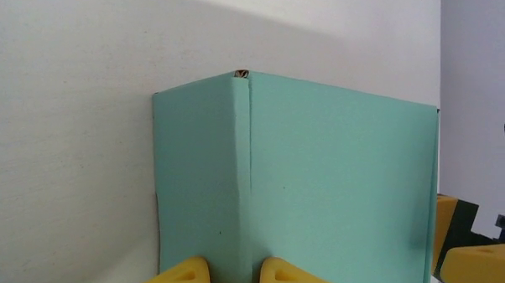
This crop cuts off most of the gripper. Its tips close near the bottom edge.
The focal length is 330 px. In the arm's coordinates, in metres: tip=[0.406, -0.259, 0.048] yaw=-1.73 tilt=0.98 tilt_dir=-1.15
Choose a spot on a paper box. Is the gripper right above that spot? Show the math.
Paper box: pixel (337, 180)
Going straight down, the gripper lands at: (172, 257)
Error right in the image ≈ 0.034 m
Error up in the image ≈ 0.026 m
Image right, in the arm's axes = (cos(yaw), sin(yaw)) = (cos(-1.73), sin(-1.73)) = (-0.159, -0.987)
Image up, in the arm's axes = (-sin(yaw), cos(yaw)) = (0.987, -0.159)
Move = error right · image right + error up · image up = 0.034 · (-0.159, -0.987) + 0.026 · (0.987, -0.159) = (0.020, -0.038) m
Goal = tip + move = (0.406, -0.259) + (0.020, -0.038) = (0.426, -0.297) m
Distance to move = √(0.020² + (-0.038)²) = 0.043 m
Lined up (within 0.02 m)? 0.043 ≥ 0.02, so no
